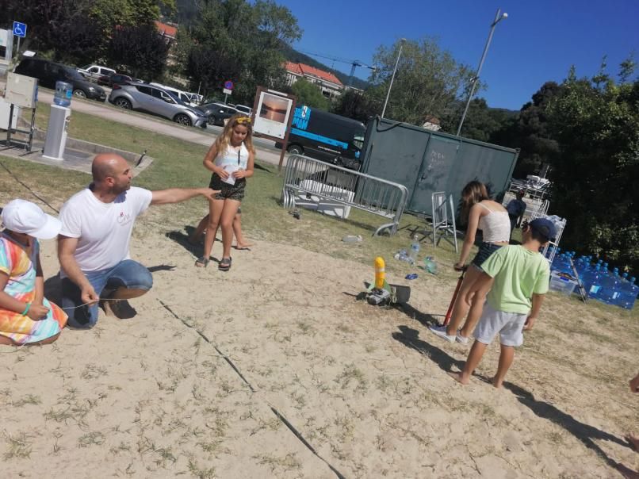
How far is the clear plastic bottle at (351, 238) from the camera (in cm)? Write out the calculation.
Opposite edges: (342, 238), (362, 239)
Actual span ≈ 35.2 cm
Apparent span = √((362 − 342)² + (239 − 238)²) = 20 px
Focal length ≈ 480 px
Depth = focal length × actual span ÷ apparent span = 480 × 35.2 ÷ 20 = 844.8 cm
